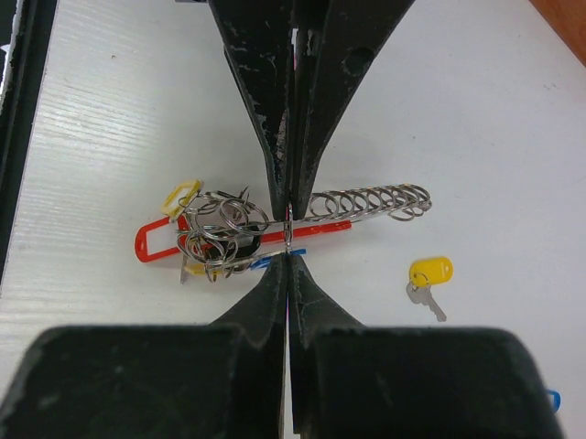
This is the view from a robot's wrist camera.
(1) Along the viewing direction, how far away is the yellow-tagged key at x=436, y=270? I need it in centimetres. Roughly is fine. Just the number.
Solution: 31
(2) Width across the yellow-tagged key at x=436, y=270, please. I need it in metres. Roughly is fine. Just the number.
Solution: 0.02
